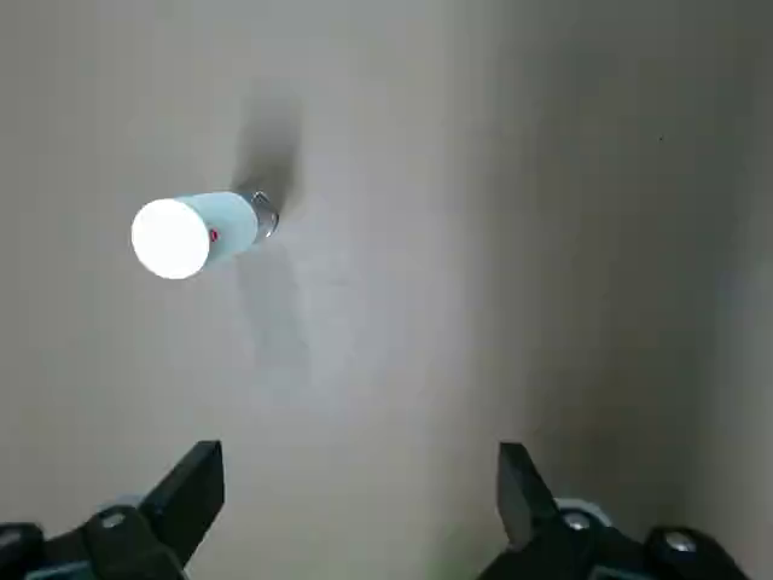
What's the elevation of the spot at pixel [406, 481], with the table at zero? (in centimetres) Roughly 0.0 cm.
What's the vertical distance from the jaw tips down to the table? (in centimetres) Roughly 37.2 cm.
